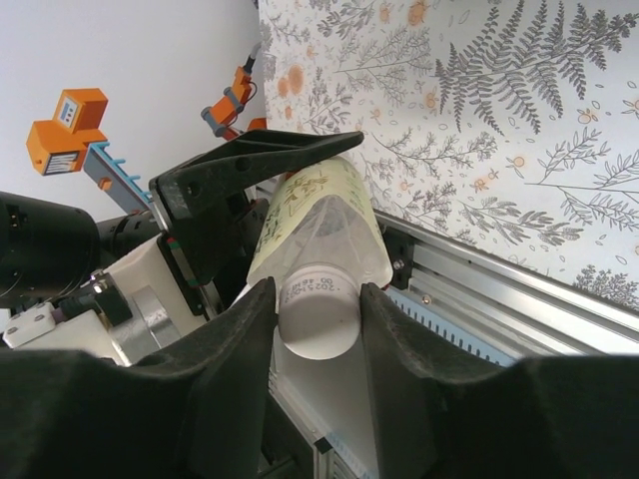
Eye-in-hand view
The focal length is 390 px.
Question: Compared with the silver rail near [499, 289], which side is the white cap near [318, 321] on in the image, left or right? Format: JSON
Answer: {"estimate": "left"}

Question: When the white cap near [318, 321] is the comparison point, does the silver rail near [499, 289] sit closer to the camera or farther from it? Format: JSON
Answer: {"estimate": "farther"}

